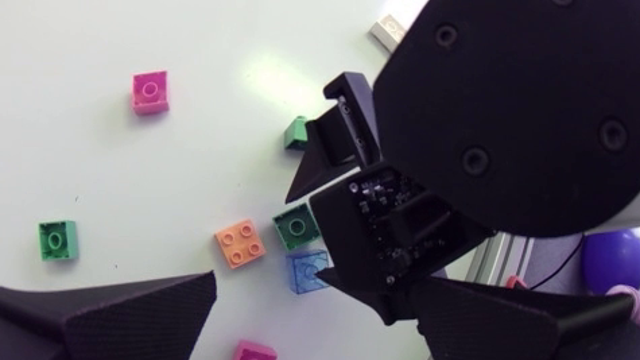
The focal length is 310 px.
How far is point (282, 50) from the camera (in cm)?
28.7
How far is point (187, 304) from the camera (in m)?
0.084
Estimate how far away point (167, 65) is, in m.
0.251
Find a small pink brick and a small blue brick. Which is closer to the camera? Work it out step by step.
Small pink brick: pixel (256, 356), depth ≈ 23.0 cm
Small blue brick: pixel (306, 262), depth ≈ 25.5 cm
Compare the depths: 23.0 < 25.5
Closer: small pink brick
